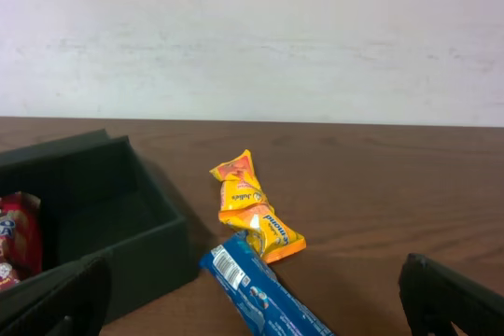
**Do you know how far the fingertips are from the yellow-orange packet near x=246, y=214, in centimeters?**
It measures 22.4cm.

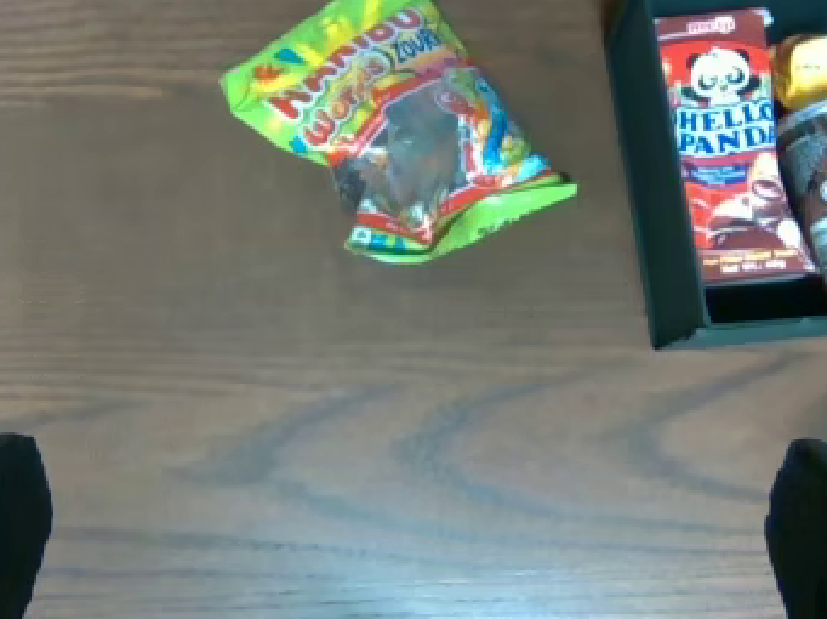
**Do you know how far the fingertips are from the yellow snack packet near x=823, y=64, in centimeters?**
It measures 38.6cm.

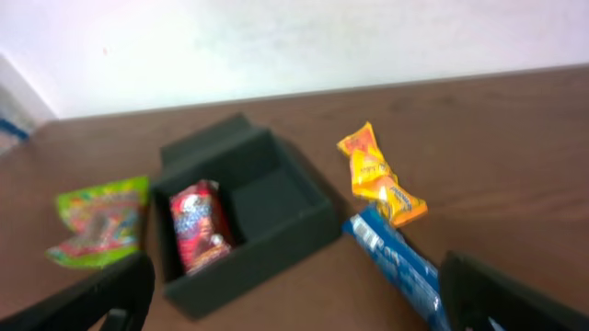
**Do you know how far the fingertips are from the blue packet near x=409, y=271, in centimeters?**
It measures 23.9cm.

